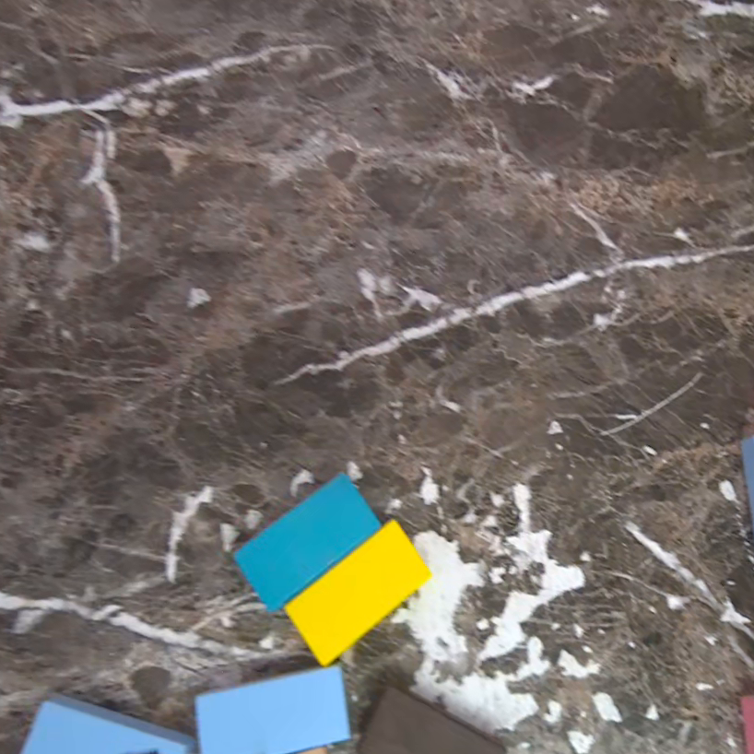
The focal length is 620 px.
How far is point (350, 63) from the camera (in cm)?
35.1
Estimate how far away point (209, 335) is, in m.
0.307
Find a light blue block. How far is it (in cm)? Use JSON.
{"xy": [263, 721], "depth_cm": 25.9}
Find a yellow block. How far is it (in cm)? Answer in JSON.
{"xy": [360, 590], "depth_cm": 27.6}
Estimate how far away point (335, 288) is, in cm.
32.1
